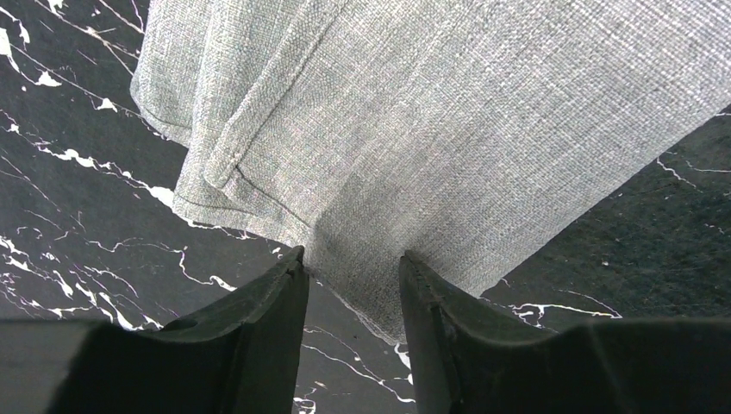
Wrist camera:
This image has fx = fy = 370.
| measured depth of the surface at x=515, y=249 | 12.8 centimeters |
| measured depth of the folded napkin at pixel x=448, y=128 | 12.0 centimeters |
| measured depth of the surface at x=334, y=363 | 20.9 centimeters |
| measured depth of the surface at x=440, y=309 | 8.5 centimeters |
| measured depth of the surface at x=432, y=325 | 8.5 centimeters |
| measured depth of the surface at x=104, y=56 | 16.2 centimeters |
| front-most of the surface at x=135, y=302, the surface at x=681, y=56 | the surface at x=681, y=56 |
